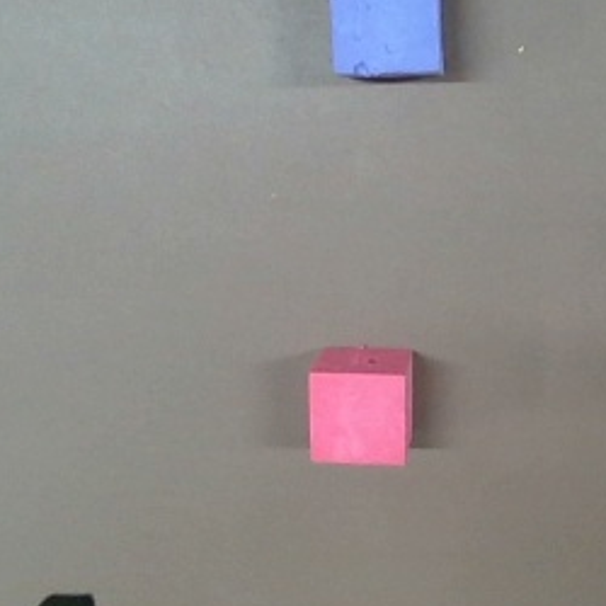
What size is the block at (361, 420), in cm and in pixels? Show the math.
True size: about 7.7 cm
Edges: (361, 347), (361, 464)
Size in the image = 464 - 347 = 117 px
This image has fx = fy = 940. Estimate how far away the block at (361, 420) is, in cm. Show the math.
Distance from the camera = focal length * true size / size in the image = 940 * 7.7 / 117 = 61.9 cm
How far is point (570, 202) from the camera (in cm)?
60.8
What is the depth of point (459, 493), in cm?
65.3
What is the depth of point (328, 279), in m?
0.63
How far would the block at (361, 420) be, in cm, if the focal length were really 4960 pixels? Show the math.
Distance from the camera = focal length * true size / size in the image = 4960 * 7.7 / 117 = 326.4 cm
